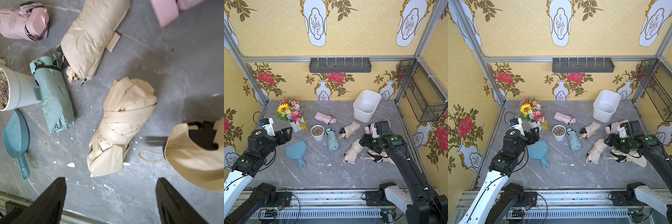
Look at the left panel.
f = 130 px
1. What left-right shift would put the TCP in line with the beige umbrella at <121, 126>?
It's 1.9 centimetres right.
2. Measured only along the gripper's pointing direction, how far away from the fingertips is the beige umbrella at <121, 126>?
Still 10.0 centimetres.
